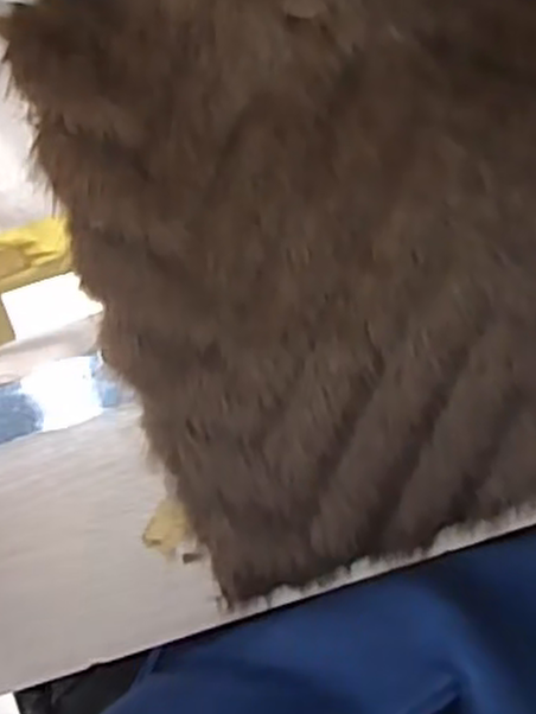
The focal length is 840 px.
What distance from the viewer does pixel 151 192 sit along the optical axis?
32.5 cm

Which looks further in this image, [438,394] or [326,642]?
[326,642]

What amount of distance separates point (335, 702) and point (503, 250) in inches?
7.43

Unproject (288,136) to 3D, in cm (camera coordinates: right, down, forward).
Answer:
(0.8, -8.5, 31.5)

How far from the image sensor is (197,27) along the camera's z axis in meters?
0.303

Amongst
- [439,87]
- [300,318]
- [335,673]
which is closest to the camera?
[439,87]

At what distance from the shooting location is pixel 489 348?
343 millimetres

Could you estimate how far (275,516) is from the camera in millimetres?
369

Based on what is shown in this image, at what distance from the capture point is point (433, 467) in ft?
1.199

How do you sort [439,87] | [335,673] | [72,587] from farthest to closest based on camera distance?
[72,587] → [335,673] → [439,87]

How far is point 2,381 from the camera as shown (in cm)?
36.6

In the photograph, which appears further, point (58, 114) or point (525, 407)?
point (525, 407)

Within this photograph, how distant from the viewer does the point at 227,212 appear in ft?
1.068

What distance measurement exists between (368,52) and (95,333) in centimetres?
15.8

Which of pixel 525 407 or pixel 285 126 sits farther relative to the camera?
pixel 525 407

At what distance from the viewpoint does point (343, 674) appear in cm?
37.1

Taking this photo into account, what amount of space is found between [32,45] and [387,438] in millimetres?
212

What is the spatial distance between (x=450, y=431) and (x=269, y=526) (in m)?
0.085

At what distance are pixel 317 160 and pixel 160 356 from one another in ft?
0.327

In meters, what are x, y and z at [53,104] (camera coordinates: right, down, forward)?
(-0.083, -0.098, 0.319)

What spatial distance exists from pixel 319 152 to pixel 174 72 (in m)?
0.064

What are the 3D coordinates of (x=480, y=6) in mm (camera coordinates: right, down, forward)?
(81, -132, 295)

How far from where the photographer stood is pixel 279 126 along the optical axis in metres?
0.314
